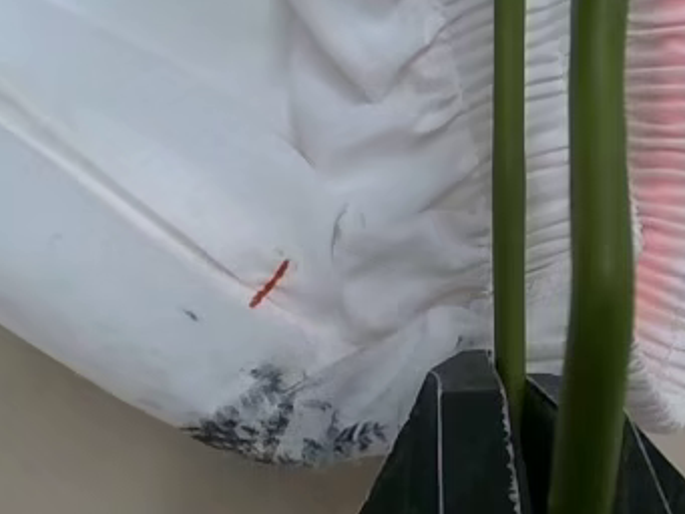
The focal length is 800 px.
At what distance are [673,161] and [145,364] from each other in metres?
0.07

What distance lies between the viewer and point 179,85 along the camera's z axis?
110 millimetres

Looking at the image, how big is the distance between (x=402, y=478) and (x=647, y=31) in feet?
0.24

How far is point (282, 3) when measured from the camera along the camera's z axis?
0.371 feet

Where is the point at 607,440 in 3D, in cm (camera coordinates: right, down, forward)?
(2.0, 1.4, 5.7)

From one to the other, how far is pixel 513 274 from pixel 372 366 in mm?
21

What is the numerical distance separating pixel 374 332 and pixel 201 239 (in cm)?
2.4

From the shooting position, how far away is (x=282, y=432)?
0.10 metres

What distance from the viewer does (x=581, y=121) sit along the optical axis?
60 mm

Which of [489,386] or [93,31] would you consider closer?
[489,386]

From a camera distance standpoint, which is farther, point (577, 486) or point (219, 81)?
point (219, 81)

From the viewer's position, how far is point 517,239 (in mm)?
97

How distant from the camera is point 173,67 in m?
0.11

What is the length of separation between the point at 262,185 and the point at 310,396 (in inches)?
1.14

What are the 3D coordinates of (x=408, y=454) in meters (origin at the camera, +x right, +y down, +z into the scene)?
(0.006, 0.018, 0.070)

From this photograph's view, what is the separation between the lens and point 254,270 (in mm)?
102

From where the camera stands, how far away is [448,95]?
0.354ft

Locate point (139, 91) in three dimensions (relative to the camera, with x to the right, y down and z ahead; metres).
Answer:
(-0.025, -0.021, 0.109)

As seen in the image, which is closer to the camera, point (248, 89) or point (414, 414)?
point (414, 414)

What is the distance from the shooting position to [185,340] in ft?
0.32
